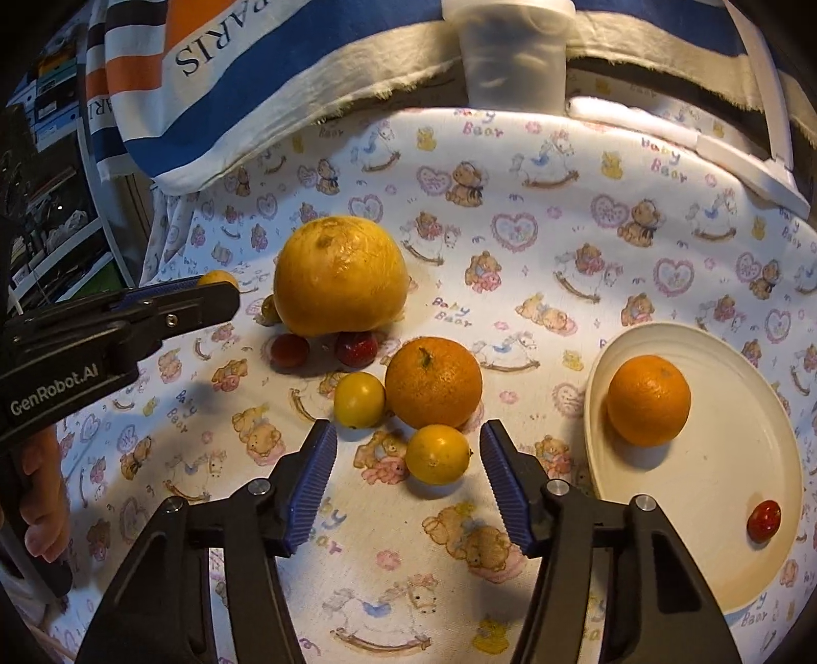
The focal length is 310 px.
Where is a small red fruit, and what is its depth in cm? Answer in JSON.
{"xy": [356, 349], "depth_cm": 18.9}
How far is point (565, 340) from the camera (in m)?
0.20
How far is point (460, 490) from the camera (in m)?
0.13
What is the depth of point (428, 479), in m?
0.13
